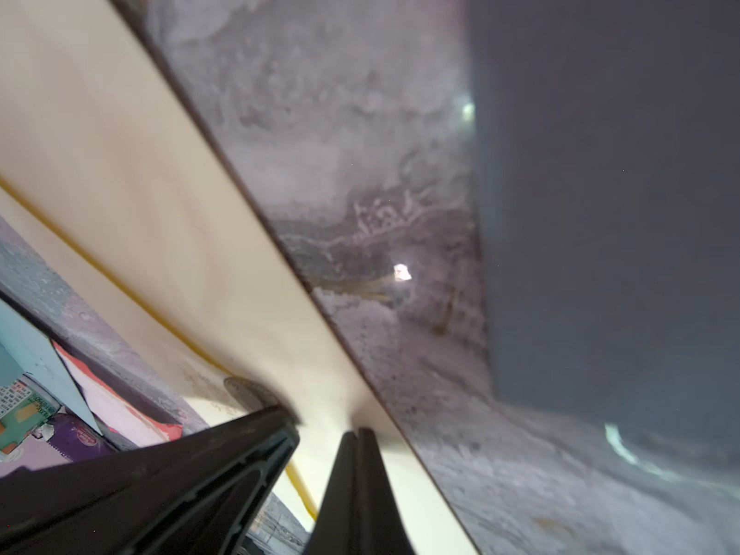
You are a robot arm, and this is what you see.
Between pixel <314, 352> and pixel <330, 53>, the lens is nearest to pixel <330, 53>.
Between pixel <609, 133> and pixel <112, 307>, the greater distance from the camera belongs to pixel <112, 307>.
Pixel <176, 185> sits 6.6 centimetres from the camera.
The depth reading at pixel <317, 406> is 9.9 centimetres.
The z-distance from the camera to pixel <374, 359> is 7.5 centimetres.
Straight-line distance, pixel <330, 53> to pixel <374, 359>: 5.8 centimetres.
